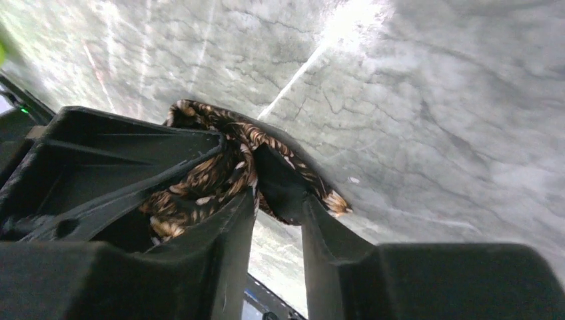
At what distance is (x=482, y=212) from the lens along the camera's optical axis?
0.10m

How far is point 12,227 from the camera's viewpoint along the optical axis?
0.11 meters

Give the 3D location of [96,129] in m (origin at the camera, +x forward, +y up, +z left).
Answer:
(0.149, 0.015, 0.100)

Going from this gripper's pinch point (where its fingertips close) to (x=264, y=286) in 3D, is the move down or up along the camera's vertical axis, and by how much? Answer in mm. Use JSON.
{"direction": "down", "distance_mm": 131}

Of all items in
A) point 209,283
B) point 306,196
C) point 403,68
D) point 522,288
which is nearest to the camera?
point 522,288

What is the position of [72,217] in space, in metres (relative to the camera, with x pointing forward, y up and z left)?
(0.114, -0.023, 0.086)

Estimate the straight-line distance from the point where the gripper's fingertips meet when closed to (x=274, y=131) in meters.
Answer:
0.03

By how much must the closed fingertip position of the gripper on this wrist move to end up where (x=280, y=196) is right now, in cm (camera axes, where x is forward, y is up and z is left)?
(1.0, -0.2, -0.2)

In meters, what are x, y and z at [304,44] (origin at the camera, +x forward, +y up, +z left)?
(0.099, 0.039, -0.006)

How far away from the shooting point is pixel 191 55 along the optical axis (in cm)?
14.1

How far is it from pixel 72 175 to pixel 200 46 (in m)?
0.09

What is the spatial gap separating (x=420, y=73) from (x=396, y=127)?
2.1 cm

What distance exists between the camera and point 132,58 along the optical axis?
0.582 ft

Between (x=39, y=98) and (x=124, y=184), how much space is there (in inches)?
16.93

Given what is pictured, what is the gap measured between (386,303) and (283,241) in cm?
19.5

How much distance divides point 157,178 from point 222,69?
5.9 centimetres

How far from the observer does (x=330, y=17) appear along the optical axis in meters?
0.09

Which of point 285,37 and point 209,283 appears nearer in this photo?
point 209,283

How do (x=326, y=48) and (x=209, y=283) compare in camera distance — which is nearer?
(x=209, y=283)

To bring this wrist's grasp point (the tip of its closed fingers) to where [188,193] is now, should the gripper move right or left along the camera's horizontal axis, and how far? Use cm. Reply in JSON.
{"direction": "left", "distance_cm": 4.2}

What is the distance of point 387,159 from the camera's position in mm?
109

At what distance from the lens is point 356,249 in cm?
7.3

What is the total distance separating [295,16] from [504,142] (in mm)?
73

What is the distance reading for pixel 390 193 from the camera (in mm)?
120

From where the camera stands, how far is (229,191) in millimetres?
145

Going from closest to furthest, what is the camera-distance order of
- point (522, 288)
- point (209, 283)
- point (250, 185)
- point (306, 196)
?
point (522, 288), point (209, 283), point (306, 196), point (250, 185)

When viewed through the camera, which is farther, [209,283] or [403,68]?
[403,68]
